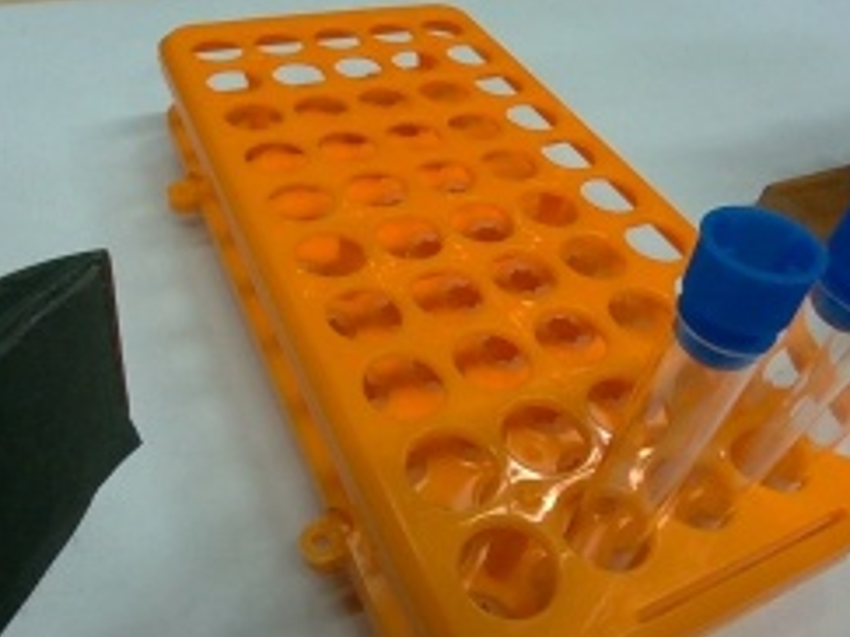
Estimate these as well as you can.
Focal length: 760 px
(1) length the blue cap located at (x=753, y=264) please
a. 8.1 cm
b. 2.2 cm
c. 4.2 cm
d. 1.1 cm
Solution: b
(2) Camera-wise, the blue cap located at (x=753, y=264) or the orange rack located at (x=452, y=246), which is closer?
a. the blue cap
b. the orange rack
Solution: a
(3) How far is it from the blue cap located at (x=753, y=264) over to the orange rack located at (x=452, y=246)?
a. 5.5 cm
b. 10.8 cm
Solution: b
